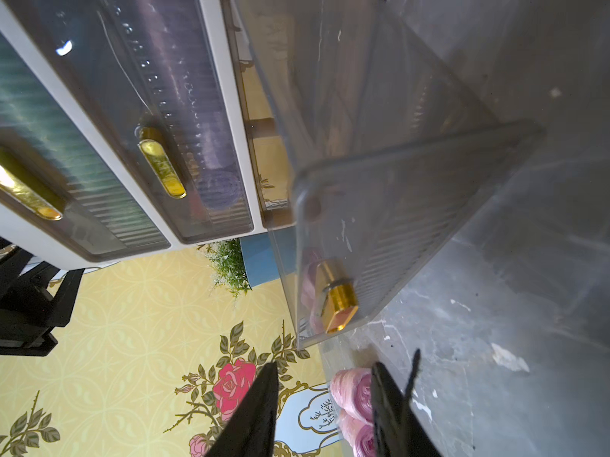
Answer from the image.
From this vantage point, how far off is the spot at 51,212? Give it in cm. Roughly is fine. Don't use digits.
eighteen centimetres
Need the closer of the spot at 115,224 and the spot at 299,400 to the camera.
the spot at 115,224
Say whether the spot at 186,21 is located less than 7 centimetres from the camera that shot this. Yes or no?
no
